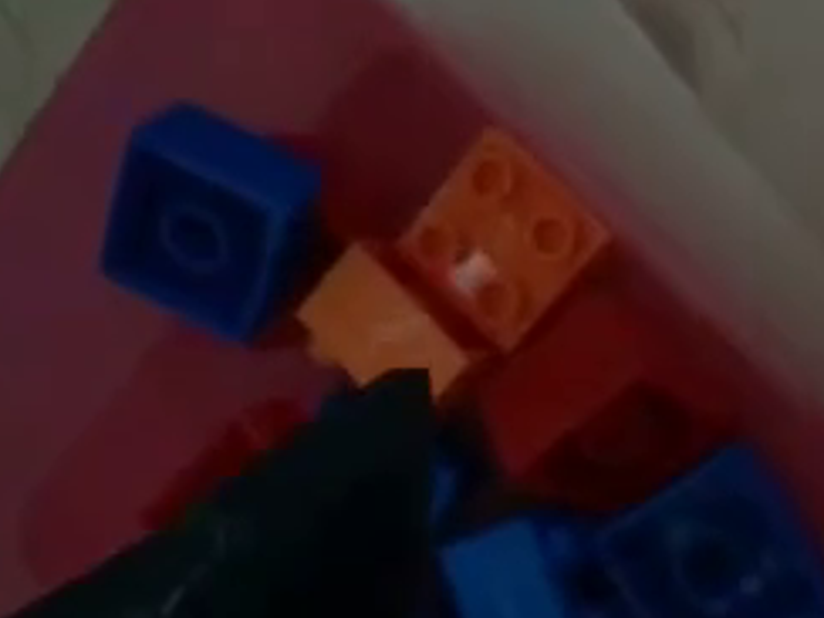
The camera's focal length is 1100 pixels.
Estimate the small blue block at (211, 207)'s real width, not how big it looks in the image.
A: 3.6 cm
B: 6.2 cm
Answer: A: 3.6 cm
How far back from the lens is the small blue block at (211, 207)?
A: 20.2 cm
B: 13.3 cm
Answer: A: 20.2 cm
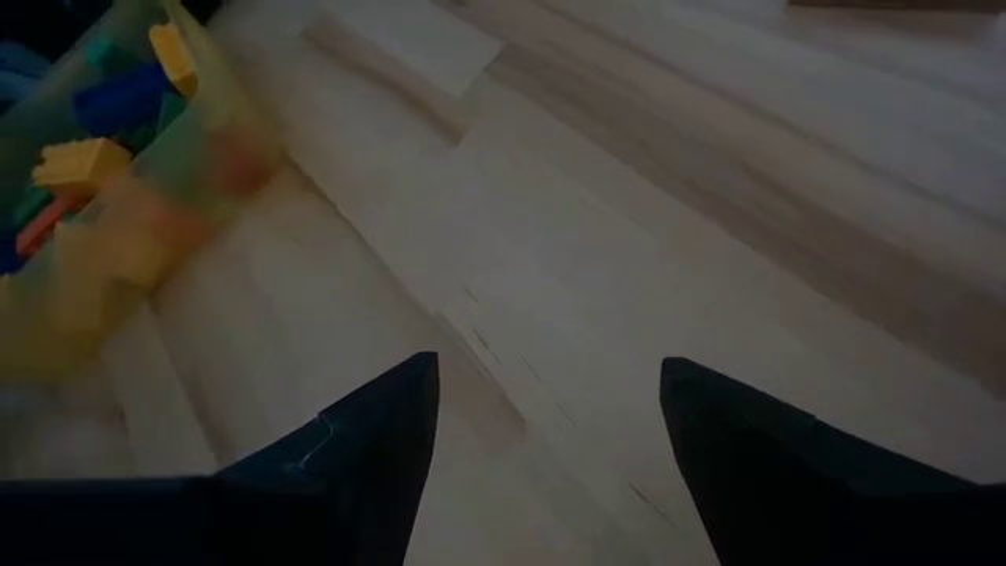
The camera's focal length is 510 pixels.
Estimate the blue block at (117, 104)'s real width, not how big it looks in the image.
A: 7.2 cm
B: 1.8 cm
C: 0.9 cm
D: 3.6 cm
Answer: D: 3.6 cm
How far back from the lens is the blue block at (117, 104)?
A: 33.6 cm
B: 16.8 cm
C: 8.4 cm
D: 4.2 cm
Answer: A: 33.6 cm
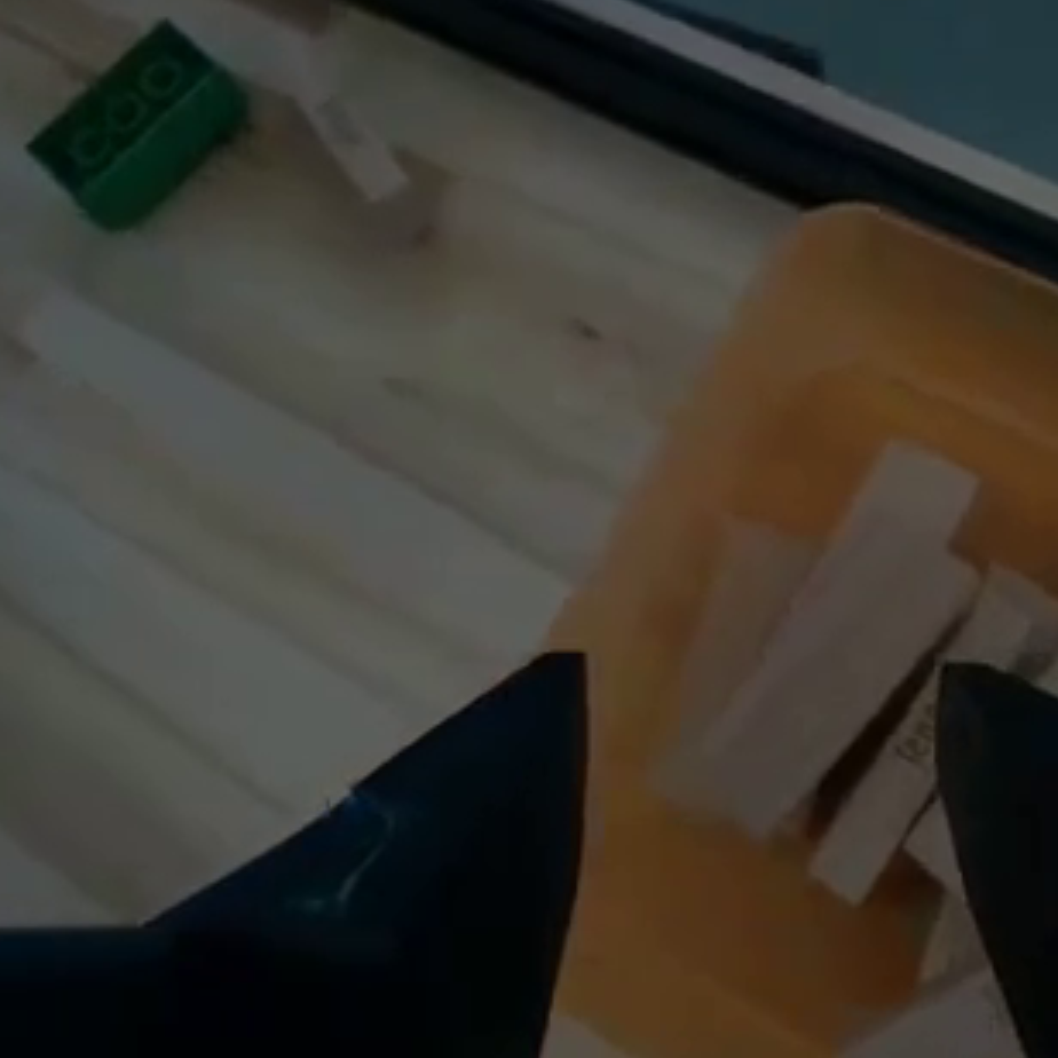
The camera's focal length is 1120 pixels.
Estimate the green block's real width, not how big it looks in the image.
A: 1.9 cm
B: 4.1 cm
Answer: B: 4.1 cm
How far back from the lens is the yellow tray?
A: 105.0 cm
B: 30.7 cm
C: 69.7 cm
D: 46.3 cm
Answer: B: 30.7 cm
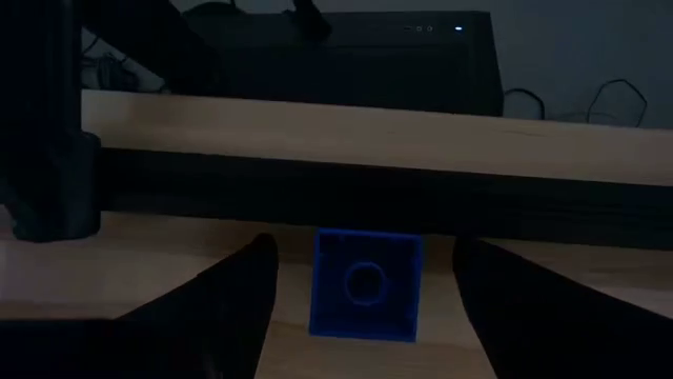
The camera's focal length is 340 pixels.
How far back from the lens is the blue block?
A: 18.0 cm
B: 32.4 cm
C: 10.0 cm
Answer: C: 10.0 cm
